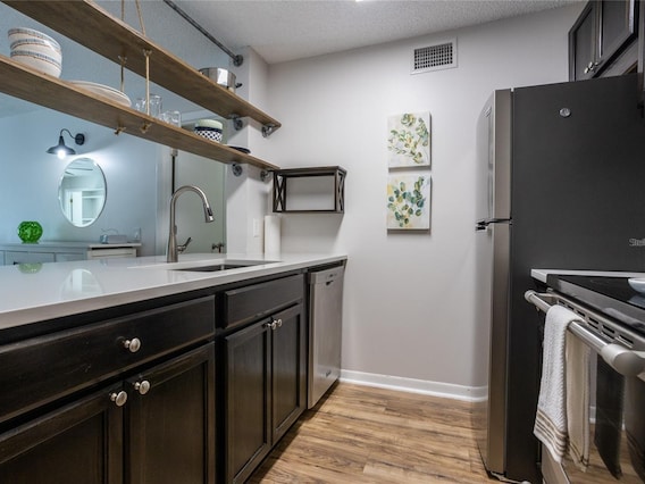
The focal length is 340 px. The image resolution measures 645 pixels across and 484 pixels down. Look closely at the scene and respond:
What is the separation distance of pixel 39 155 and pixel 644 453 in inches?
214

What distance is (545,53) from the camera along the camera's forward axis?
214 centimetres

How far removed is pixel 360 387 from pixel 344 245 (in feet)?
3.34

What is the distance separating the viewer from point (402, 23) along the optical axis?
222 cm

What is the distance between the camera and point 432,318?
236cm

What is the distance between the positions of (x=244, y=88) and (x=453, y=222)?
5.78 ft

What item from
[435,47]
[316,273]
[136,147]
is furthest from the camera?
[136,147]

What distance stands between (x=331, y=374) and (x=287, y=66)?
2.32 m

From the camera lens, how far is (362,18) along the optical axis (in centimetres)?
216

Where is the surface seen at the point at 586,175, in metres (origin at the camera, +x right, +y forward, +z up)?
(1.07, 1.43, 0.27)

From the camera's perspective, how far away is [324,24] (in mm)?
2204

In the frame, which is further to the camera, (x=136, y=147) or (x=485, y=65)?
(x=136, y=147)

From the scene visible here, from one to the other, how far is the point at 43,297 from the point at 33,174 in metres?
4.55

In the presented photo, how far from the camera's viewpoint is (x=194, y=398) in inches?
41.5

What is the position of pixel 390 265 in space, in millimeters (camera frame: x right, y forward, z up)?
(477, 2453, -166)

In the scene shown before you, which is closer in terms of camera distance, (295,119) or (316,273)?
(316,273)

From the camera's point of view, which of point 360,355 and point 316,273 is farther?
point 360,355

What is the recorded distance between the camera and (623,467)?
2.68 ft

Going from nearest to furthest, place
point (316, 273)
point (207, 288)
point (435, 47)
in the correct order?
point (207, 288), point (316, 273), point (435, 47)

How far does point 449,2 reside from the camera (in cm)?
204

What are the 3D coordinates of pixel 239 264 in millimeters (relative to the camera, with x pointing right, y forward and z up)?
(-481, 1945, -128)

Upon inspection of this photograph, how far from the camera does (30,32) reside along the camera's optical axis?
112cm

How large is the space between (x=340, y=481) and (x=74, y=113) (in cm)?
195
